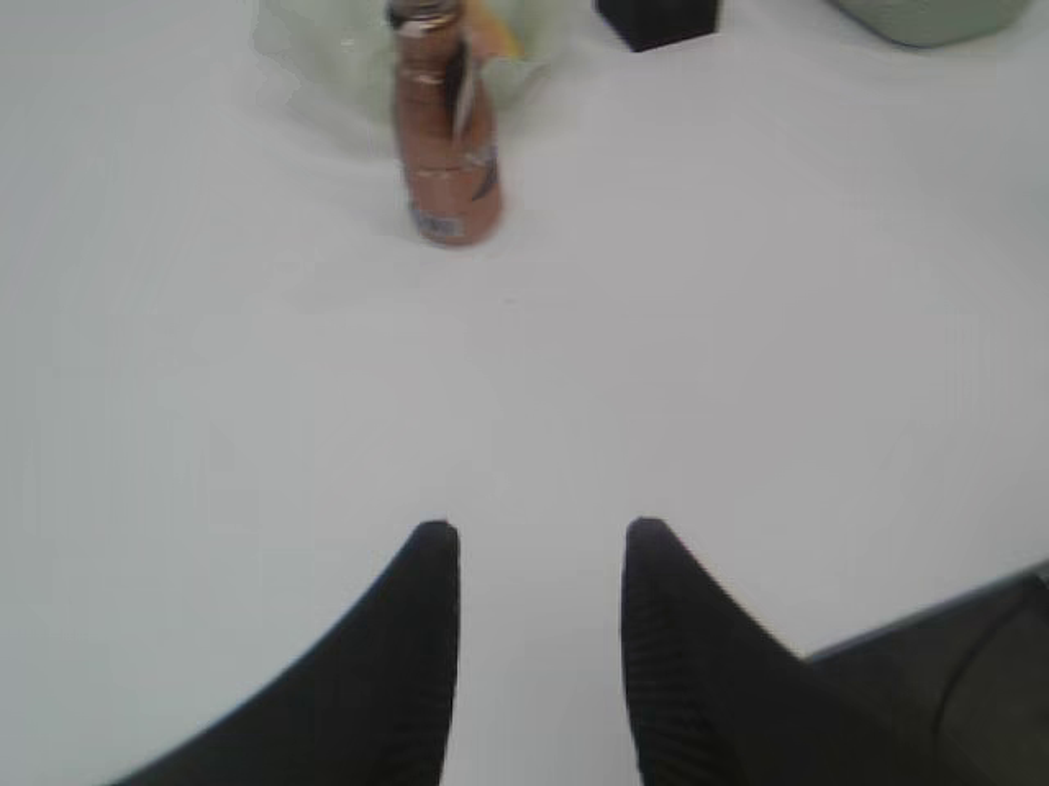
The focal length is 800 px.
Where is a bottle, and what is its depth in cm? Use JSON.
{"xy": [443, 110], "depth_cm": 42.3}
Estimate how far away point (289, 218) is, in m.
0.518
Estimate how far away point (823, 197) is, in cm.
51.4
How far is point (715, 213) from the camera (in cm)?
50.9
